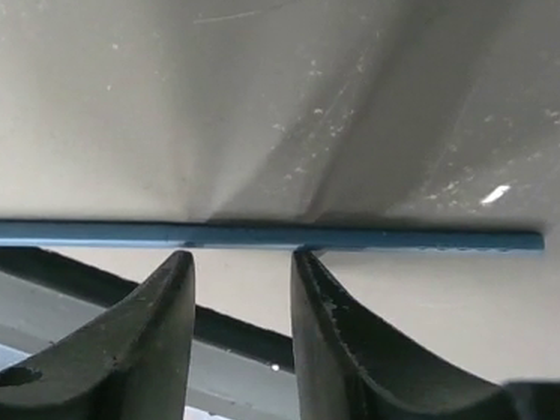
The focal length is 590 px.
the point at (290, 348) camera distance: 244 millimetres.
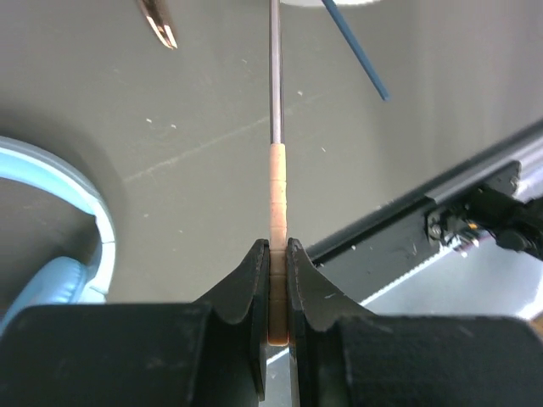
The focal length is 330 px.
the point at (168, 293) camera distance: 376 millimetres.
